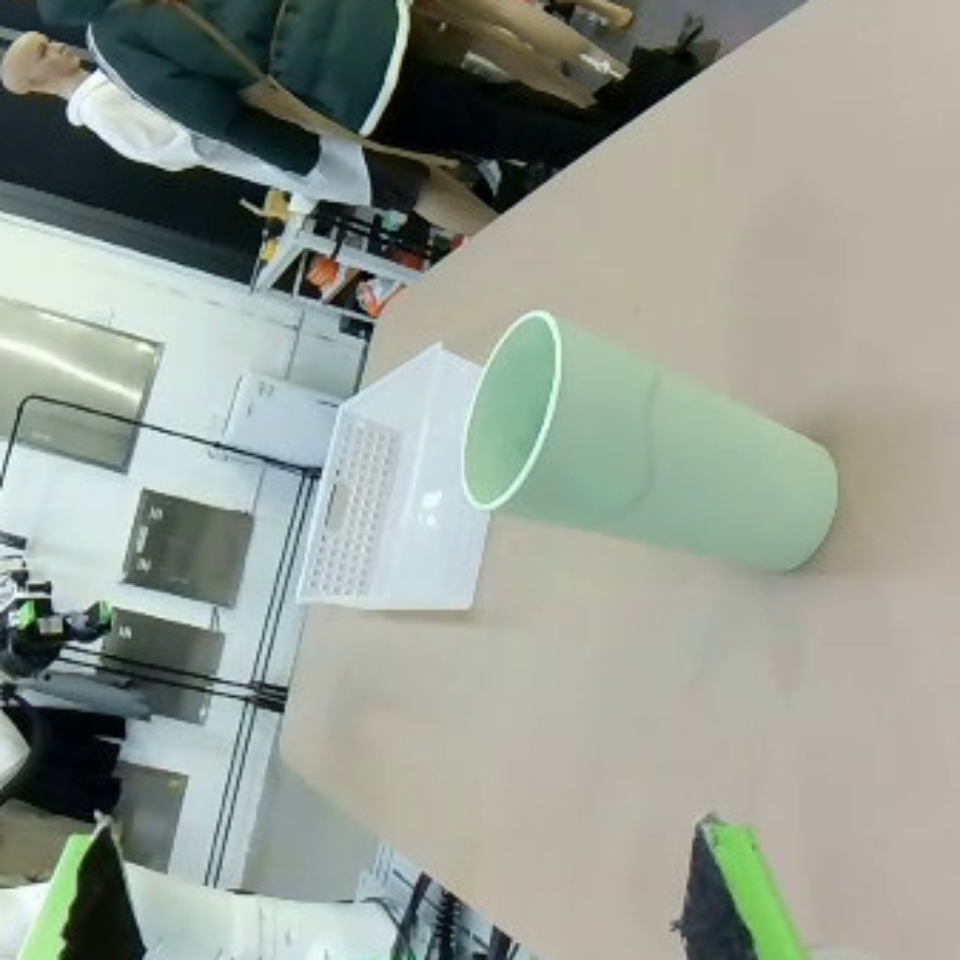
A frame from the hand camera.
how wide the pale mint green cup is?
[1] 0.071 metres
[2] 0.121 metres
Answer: [1] 0.071 metres
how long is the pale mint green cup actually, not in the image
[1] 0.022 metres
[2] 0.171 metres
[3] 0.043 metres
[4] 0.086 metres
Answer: [2] 0.171 metres
